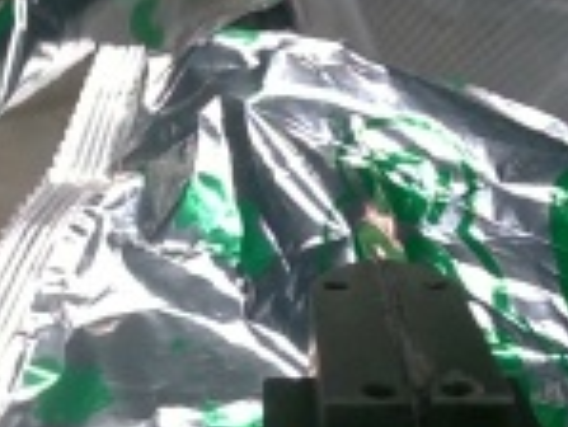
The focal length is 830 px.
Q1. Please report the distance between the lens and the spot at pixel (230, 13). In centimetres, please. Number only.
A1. 19.4

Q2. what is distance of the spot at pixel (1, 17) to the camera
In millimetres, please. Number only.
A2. 170

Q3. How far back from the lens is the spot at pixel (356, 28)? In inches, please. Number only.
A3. 8.2

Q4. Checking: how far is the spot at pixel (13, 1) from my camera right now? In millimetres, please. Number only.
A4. 172

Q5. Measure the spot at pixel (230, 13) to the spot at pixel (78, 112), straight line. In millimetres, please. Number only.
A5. 43

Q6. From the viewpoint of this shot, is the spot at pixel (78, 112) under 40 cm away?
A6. yep

